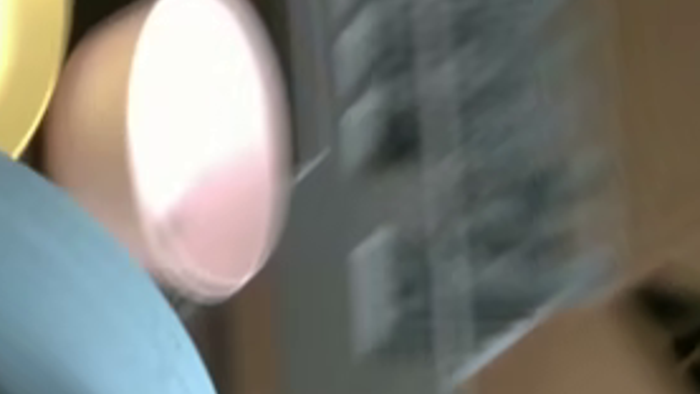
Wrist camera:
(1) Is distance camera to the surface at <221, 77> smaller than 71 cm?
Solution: yes
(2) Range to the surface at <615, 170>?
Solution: 101.9 cm
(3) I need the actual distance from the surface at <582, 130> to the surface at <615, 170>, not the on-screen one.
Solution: 15.0 cm
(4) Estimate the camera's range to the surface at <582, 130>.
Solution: 89.2 cm
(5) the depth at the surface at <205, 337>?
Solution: 38.4 cm
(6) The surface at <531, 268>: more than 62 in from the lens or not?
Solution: no
